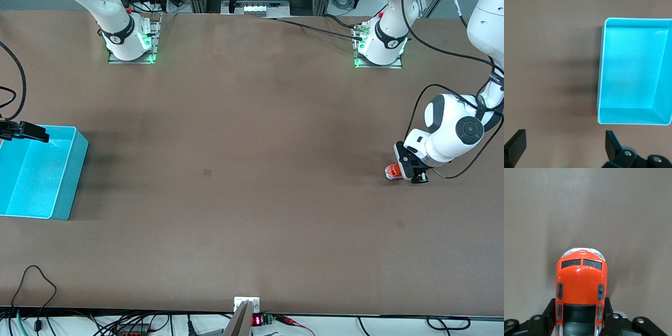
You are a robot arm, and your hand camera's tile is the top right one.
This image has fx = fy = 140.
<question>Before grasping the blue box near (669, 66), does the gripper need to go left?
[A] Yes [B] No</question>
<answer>B</answer>
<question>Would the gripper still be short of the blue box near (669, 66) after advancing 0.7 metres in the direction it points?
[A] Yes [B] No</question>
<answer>B</answer>
